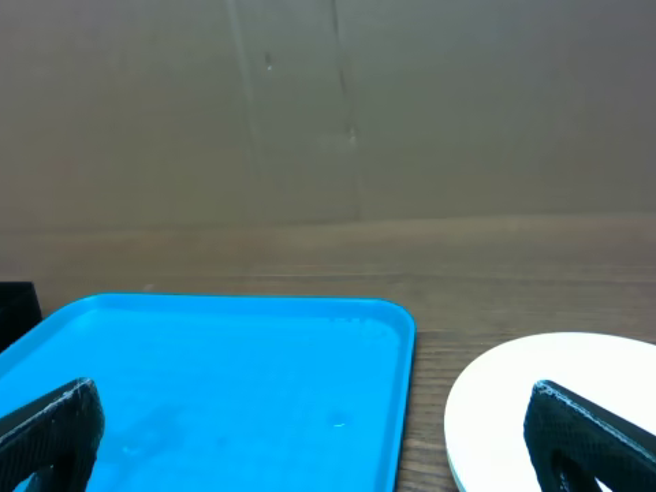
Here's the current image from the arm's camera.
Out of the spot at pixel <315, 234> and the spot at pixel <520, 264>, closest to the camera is the spot at pixel <520, 264>.
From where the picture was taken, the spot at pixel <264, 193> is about 26.8 inches away.
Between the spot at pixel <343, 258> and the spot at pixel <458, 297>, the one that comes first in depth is the spot at pixel <458, 297>.
